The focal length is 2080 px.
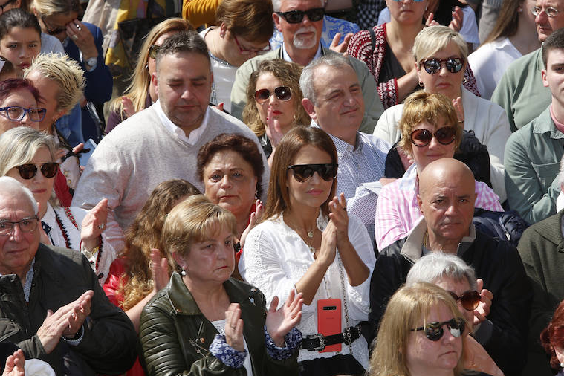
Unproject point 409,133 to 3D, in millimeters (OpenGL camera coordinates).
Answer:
(746, 319, -12138)

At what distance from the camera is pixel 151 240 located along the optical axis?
35.7 ft

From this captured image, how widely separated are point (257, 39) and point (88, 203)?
3.87 meters

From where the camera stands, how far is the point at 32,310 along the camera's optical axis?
948 cm

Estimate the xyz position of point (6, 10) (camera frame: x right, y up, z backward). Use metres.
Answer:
(-2.17, 1.40, -16.40)

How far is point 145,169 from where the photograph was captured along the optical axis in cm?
1264

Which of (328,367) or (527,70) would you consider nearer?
(328,367)

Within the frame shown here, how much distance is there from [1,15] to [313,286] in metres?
5.93

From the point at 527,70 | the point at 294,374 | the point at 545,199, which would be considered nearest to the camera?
the point at 294,374

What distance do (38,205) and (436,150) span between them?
8.68ft

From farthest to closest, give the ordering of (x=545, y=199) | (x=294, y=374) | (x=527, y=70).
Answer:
1. (x=527, y=70)
2. (x=545, y=199)
3. (x=294, y=374)

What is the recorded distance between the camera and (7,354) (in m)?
8.70

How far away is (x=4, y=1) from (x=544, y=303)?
6581 mm

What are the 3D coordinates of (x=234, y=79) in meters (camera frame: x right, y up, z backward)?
(-0.37, 0.85, -16.29)

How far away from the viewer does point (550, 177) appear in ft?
43.4

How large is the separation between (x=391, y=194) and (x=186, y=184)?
1.26m

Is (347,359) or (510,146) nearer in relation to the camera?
(347,359)

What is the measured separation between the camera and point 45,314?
31.3ft

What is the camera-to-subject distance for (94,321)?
9528 millimetres

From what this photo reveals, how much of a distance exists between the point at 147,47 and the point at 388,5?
2278mm

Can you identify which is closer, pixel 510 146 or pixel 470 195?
pixel 470 195

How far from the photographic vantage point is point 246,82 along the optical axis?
15161 millimetres

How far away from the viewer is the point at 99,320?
377 inches
